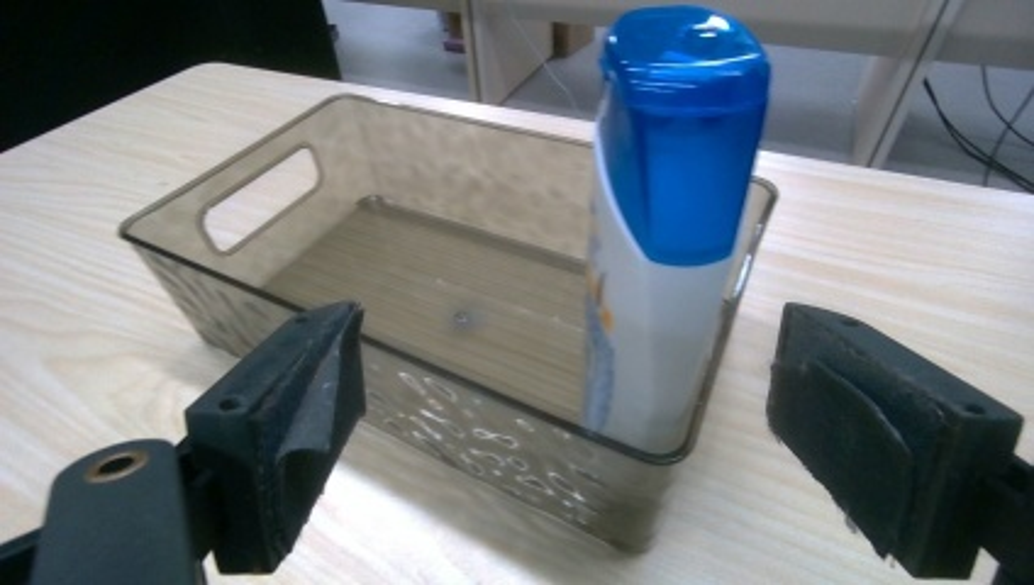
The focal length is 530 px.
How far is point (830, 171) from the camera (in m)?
0.380
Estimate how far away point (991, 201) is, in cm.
34.5
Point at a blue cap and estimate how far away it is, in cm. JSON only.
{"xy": [684, 62], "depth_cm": 10.4}
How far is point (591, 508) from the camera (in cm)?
18.7
